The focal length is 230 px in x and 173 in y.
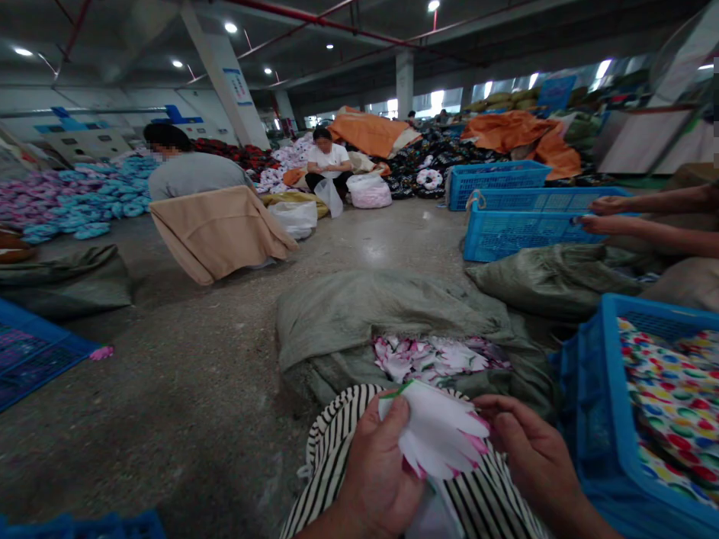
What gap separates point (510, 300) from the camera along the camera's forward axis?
984 millimetres

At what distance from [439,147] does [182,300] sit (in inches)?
120.46

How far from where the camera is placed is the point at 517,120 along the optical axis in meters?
2.588

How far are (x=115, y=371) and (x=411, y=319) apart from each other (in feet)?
4.080

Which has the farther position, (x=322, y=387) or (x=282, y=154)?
(x=282, y=154)

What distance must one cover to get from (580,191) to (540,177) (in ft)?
1.923

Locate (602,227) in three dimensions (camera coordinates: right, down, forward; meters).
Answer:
(0.668, -0.156, 0.640)

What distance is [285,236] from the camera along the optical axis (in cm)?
135.3

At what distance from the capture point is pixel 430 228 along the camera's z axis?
1.913 metres

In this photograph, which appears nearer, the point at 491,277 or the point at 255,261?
the point at 491,277

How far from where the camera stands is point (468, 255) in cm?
142.1

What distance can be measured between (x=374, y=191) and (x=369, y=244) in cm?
97.9

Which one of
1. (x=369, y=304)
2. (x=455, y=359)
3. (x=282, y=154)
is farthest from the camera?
(x=282, y=154)

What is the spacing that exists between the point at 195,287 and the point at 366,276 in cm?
116.0

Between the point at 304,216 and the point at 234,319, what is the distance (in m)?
1.103

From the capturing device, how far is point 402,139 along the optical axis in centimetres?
280.4

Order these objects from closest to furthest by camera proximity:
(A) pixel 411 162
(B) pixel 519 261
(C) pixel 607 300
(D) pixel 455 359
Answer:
(C) pixel 607 300 → (D) pixel 455 359 → (B) pixel 519 261 → (A) pixel 411 162

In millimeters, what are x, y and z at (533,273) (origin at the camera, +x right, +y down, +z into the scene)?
(645, 17, 872)

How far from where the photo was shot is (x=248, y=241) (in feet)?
4.201

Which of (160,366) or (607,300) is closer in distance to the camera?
(607,300)

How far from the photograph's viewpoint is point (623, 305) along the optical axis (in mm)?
553

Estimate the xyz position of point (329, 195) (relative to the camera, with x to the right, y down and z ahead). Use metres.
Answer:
(-0.278, -0.910, 2.107)

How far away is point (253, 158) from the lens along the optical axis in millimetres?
3628
